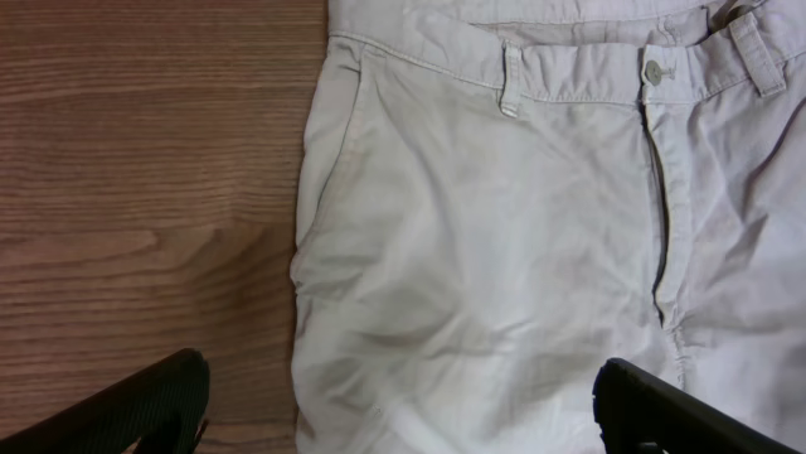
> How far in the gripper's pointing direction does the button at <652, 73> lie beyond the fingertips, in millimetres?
244 millimetres.
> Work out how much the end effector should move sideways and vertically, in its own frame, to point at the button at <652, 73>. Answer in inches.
The gripper should go 7.1 inches right and 1.7 inches up.
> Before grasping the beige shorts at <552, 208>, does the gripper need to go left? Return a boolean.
False
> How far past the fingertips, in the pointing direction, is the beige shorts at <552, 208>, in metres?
0.190 metres more.
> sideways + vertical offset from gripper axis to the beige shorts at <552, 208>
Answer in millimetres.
Move 102 millimetres right and 40 millimetres down.
